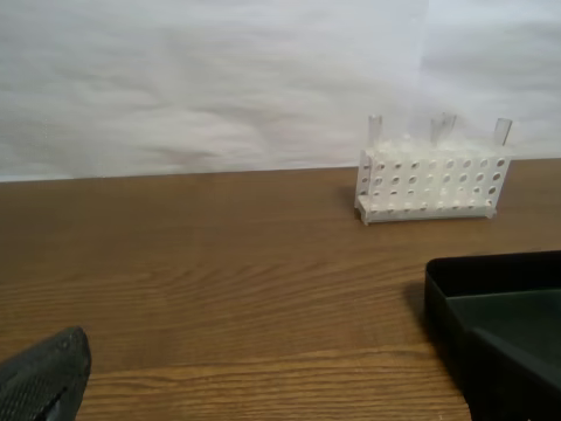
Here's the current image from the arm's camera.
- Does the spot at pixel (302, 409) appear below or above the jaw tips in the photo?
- The spot at pixel (302, 409) appears below the jaw tips in the photo.
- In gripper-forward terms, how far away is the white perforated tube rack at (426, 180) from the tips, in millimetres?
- Around 380 mm to go.
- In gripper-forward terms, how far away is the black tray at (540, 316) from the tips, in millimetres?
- Around 201 mm to go.
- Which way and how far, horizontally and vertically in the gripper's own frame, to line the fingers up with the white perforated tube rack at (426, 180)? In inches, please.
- You'd move 7.2 in right and 4.0 in down.
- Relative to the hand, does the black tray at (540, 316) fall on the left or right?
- I'm going with right.
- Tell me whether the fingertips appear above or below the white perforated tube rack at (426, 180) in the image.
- The fingertips appear below the white perforated tube rack at (426, 180) in the image.
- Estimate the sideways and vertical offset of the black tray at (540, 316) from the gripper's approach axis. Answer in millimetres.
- You'd move 241 mm right and 164 mm down.
